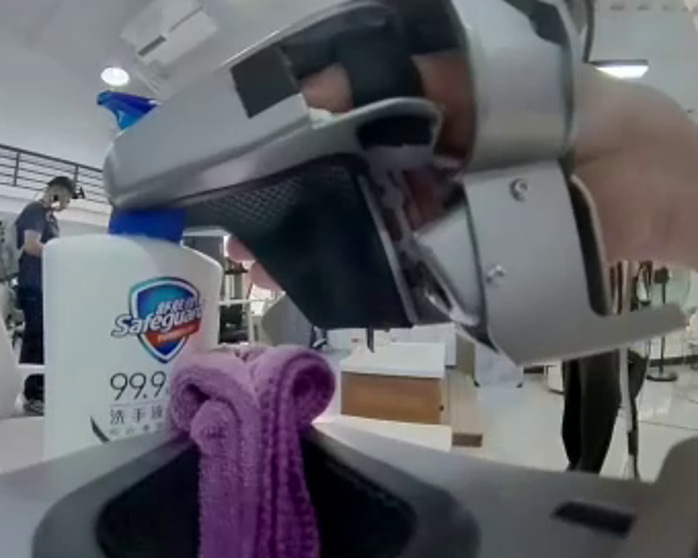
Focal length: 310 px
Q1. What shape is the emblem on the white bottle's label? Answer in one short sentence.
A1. The emblem is shaped like a shield.

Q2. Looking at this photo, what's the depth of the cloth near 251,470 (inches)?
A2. 2.5 inches

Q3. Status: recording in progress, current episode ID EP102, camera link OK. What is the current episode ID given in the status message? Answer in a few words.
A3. EP102

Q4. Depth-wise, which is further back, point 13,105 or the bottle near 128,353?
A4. point 13,105

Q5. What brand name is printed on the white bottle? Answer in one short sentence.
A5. The brand name printed on the bottle is Safeguard.

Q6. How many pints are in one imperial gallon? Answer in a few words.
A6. 8 pints

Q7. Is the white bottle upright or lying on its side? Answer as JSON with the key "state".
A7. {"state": "upright"}

